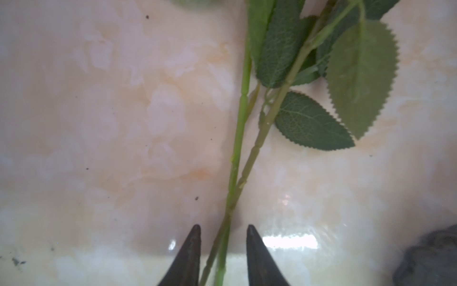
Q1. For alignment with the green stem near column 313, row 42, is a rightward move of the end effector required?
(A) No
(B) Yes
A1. (B) Yes

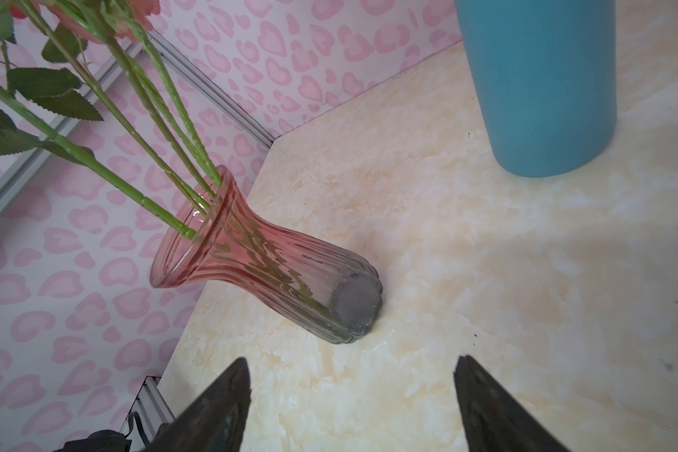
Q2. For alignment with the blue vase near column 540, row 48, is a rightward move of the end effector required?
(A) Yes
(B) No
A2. (A) Yes

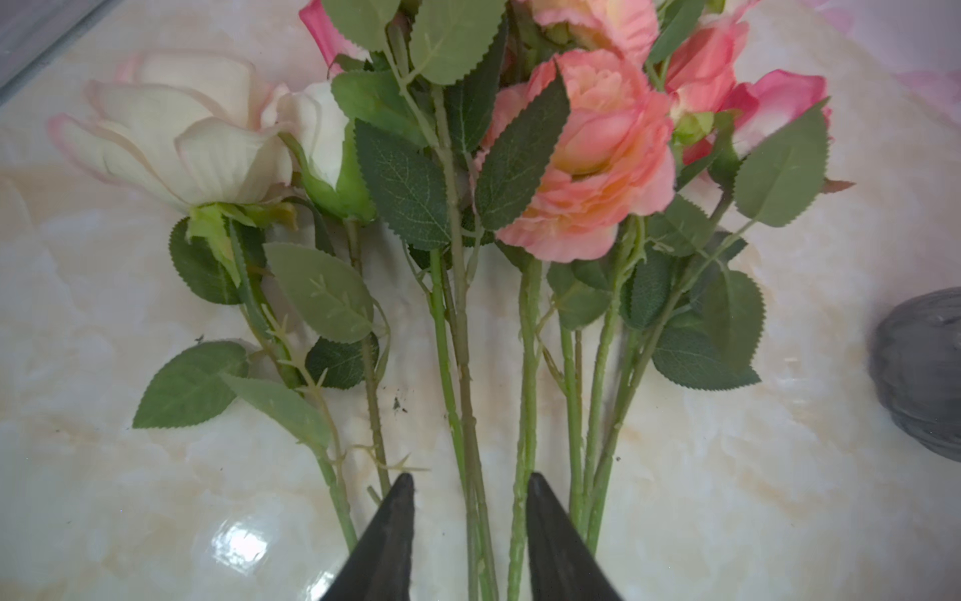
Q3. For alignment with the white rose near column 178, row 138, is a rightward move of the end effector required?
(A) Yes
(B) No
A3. (B) No

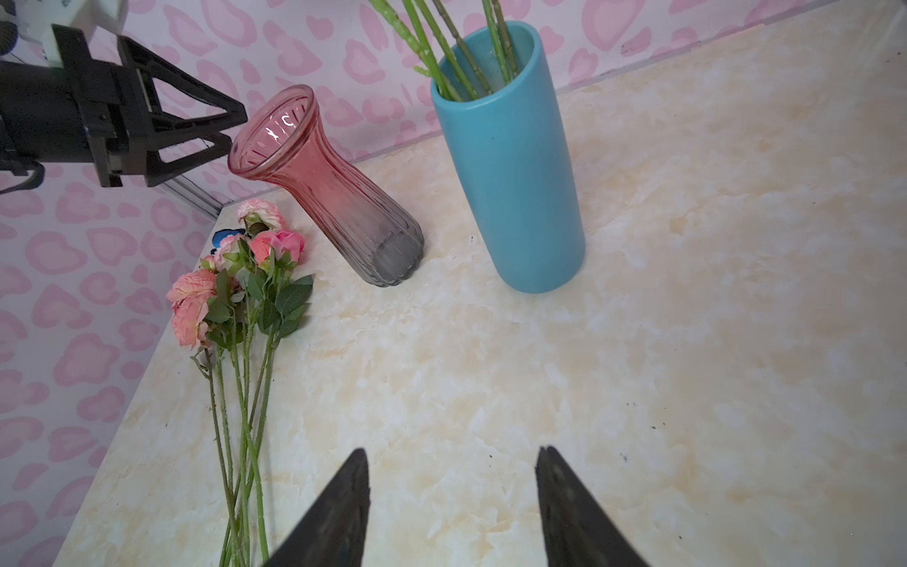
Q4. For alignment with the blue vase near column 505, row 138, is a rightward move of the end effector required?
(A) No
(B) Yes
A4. (B) Yes

